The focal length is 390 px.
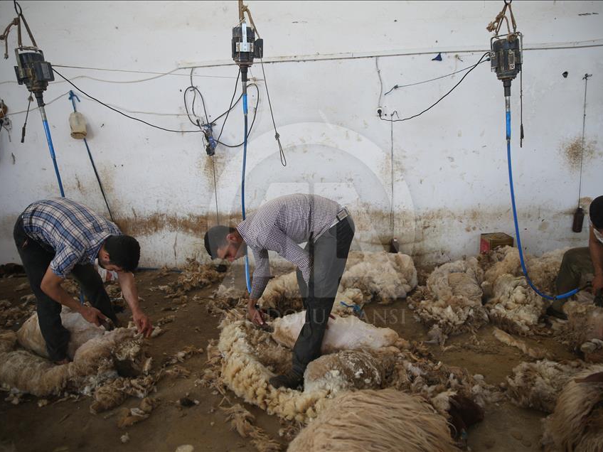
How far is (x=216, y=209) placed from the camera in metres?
4.90

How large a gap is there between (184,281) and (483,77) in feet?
13.3

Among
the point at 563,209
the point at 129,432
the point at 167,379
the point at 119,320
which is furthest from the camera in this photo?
the point at 563,209

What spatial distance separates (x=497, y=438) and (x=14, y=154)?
20.0 feet

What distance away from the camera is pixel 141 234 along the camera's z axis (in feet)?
16.9

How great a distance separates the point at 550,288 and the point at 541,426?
184cm

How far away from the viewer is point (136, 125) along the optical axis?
4.79m

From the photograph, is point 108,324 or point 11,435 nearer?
point 11,435

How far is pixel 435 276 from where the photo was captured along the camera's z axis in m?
4.02

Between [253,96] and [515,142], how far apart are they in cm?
305

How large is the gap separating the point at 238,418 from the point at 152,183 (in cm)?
346

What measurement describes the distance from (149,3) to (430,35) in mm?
3191

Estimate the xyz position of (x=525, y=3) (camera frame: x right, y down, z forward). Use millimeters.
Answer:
(2375, -2358, 4020)

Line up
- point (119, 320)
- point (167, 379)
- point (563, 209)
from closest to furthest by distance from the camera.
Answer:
point (167, 379)
point (119, 320)
point (563, 209)

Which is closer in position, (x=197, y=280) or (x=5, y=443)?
(x=5, y=443)

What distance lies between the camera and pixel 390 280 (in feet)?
12.8

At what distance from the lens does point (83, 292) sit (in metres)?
3.42

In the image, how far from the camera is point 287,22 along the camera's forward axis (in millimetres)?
4303

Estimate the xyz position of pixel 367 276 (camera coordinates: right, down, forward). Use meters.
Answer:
(0.68, 0.52, 3.94)

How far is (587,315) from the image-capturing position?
112 inches

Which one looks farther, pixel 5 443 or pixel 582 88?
pixel 582 88

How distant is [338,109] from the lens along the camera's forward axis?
445cm

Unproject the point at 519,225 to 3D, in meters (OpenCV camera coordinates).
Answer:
(2.62, 0.00, 4.56)
